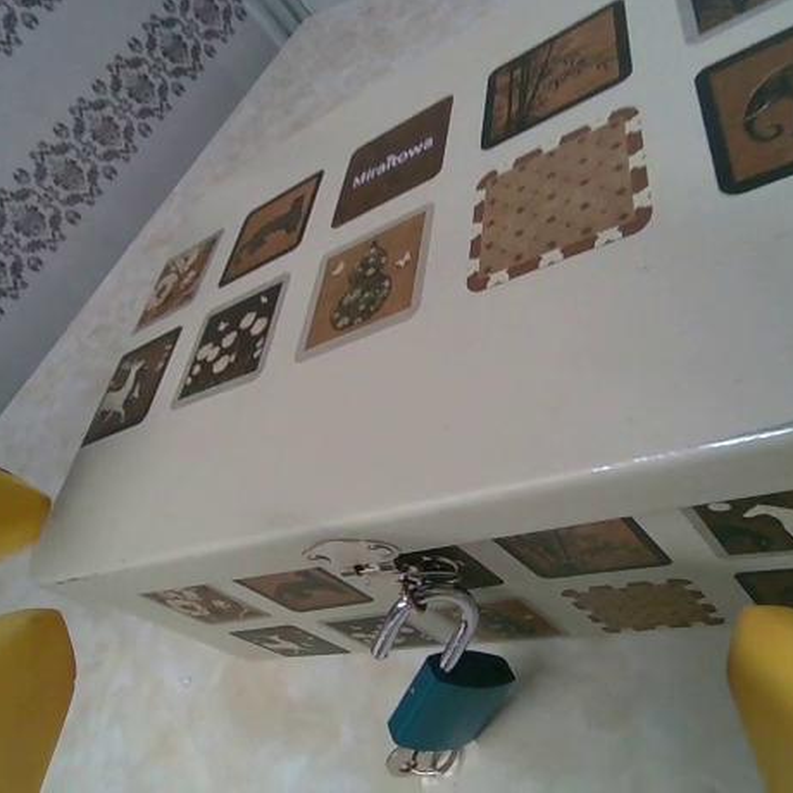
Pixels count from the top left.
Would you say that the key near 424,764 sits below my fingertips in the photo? Yep.
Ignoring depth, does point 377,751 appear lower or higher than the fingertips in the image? In the image, point 377,751 appears lower than the fingertips.
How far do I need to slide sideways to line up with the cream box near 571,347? Looks like 29 mm right.
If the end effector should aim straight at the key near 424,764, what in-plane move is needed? Just 7 mm right and 99 mm down.
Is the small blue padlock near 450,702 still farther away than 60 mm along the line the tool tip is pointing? nope
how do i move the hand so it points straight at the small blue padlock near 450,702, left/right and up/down 12 mm right and 66 mm down.
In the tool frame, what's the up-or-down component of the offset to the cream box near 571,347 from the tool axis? Around 28 mm up, I think.
